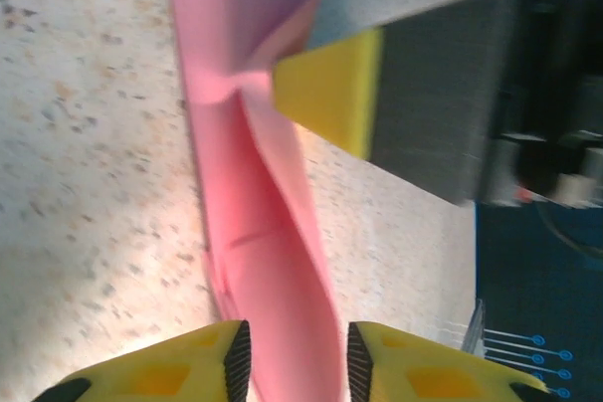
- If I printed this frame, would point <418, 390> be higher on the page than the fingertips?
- no
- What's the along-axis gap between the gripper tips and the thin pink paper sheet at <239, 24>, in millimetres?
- 90 millimetres
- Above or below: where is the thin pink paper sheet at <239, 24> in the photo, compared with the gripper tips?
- above
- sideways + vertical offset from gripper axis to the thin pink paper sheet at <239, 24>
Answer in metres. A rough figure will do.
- 0.02 metres to the left, 0.06 metres up
